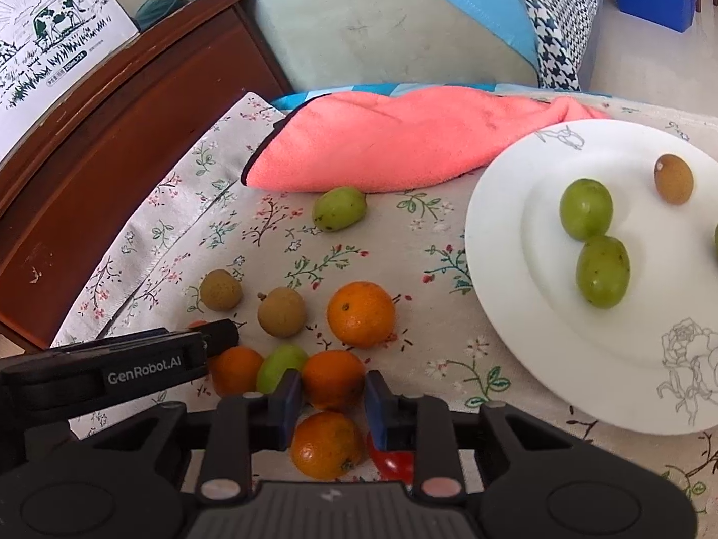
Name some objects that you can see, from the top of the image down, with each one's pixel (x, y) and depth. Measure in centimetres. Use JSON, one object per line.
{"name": "pink cloth", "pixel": [366, 142], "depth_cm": 25.6}
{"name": "green fruit", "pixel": [586, 207], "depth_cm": 14.7}
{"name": "green fruit", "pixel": [339, 208], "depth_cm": 23.5}
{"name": "green fruit", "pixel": [603, 269], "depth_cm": 13.1}
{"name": "green fruit", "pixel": [285, 357], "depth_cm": 18.3}
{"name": "red tomato", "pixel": [398, 466], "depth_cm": 11.9}

